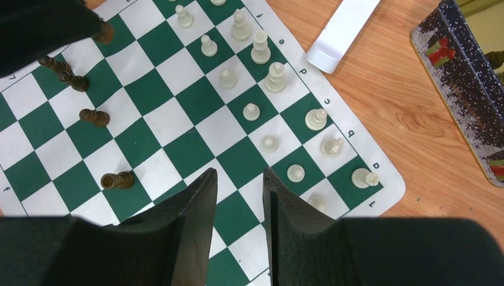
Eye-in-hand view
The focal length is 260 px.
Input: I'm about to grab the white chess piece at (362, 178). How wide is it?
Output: 0.7 inches
